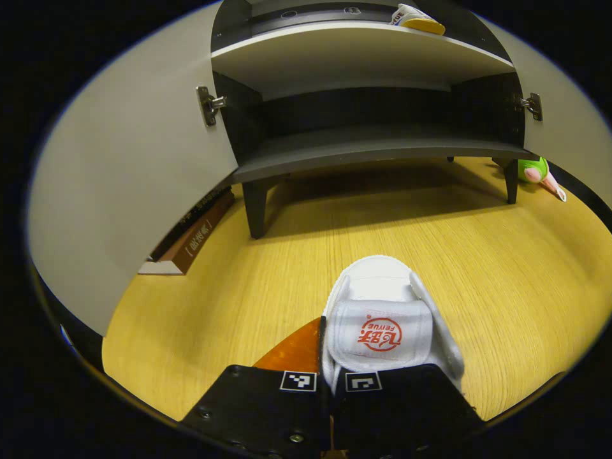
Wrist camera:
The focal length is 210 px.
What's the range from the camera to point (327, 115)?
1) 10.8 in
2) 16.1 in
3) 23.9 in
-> 2
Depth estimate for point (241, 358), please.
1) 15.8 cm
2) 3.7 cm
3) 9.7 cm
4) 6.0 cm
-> 1
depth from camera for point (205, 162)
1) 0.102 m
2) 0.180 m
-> 2
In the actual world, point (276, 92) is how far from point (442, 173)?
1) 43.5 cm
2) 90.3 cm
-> 1
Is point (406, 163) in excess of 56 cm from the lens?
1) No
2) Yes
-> 1
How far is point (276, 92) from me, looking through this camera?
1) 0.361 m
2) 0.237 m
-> 1
